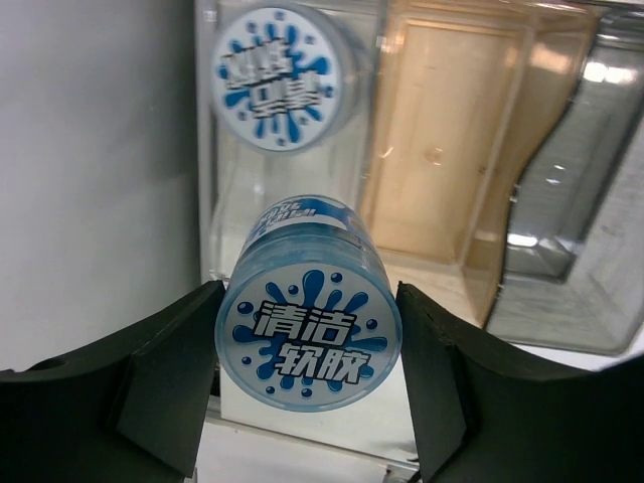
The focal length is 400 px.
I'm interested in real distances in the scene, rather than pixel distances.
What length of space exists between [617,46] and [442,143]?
0.317 feet

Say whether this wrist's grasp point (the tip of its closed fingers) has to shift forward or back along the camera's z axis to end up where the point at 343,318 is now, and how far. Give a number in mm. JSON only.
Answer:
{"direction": "back", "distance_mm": 26}

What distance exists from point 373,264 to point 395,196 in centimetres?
13.7

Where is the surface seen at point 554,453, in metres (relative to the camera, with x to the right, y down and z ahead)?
(0.030, 0.028, 0.052)

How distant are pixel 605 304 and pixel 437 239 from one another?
12.4 centimetres

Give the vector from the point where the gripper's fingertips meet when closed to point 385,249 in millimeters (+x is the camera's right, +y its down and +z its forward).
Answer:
(49, -13, 127)

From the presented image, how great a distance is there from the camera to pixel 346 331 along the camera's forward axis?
12.5cm

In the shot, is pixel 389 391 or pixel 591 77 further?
pixel 389 391

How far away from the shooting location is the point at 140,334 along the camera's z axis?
92 millimetres

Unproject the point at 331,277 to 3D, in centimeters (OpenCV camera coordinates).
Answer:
(0.2, 1.0, 11.7)

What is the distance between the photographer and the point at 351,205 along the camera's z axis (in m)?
0.264

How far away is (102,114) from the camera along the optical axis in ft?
0.874

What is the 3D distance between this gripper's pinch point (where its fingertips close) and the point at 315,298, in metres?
0.030

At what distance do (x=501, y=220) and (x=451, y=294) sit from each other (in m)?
0.061

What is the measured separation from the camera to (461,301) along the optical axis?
10.71 inches

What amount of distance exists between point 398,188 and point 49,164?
21.6 centimetres

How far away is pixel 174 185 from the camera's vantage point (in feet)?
1.198

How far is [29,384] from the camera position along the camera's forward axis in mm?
50

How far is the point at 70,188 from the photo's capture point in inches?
10.09

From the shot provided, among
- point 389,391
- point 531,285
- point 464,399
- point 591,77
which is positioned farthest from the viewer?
point 389,391

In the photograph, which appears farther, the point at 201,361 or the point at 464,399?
the point at 201,361

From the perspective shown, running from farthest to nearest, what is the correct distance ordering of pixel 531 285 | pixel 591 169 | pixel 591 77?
pixel 531 285, pixel 591 169, pixel 591 77

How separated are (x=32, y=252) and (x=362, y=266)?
225 mm

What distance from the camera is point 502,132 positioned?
0.751ft

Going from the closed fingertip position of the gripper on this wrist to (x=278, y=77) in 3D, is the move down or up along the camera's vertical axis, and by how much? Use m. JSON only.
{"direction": "up", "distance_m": 0.089}

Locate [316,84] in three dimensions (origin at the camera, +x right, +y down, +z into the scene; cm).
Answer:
(-0.4, -6.6, 16.5)

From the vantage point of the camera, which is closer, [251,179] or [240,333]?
[240,333]
